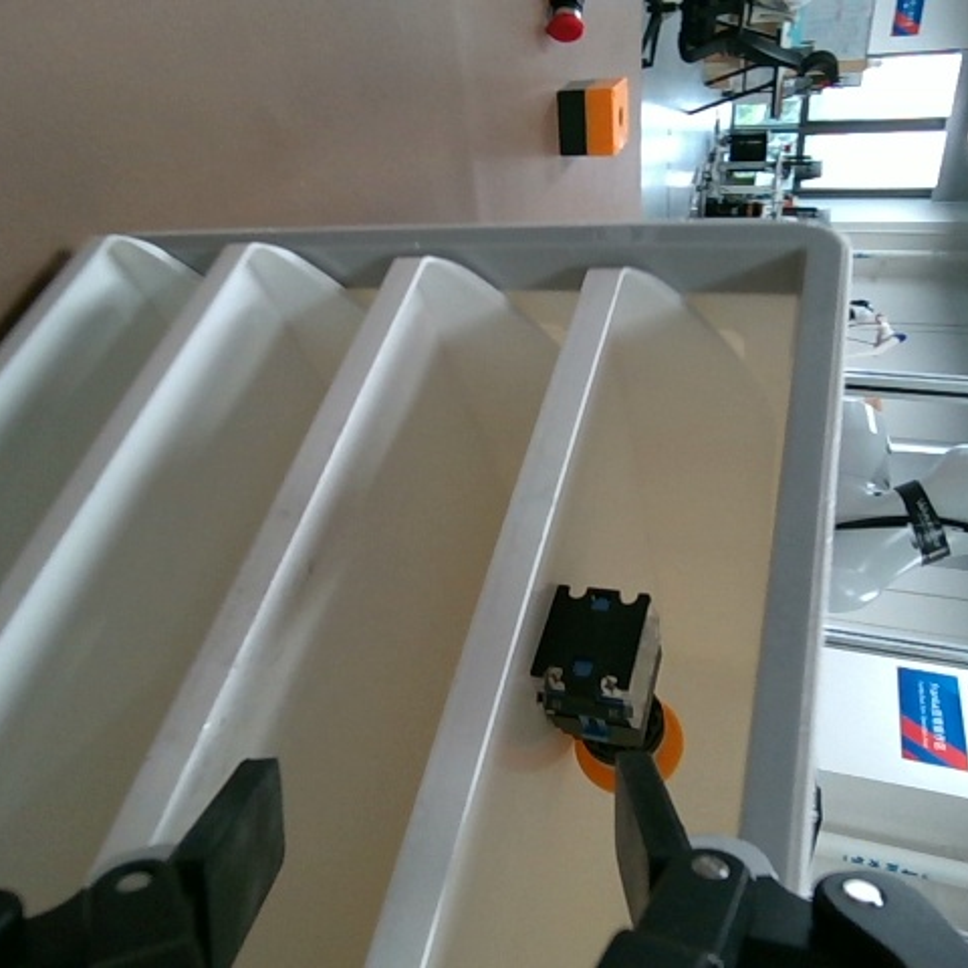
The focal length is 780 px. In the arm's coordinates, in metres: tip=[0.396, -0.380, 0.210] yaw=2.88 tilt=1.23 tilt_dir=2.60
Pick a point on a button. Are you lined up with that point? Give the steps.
Button: pixel (599, 666)
Spot straight below the gripper: (203, 726)
Gap right in the picture ≈ 0.067 m
Gap up in the picture ≈ -0.008 m (measured parallel to the ground, though from here the point appears above the landing spot)
Picture right, in the arm's axes = (cos(yaw), sin(yaw)) = (cos(2.88), sin(2.88)) = (-0.966, 0.259)
Picture up, in the arm's axes = (-sin(yaw), cos(yaw)) = (-0.259, -0.966)
Move = gap right × picture right + gap up × picture up = 0.067 × (-0.966, 0.259) + (-0.008) × (-0.259, -0.966) = (-0.063, 0.025) m
New position = tip + move = (0.396, -0.380) + (-0.063, 0.025) = (0.333, -0.355) m
Distance to move = √((-0.063)² + 0.025²) = 0.068 m
Lined up (within 0.02 m)? 0.068 ≥ 0.02, so no
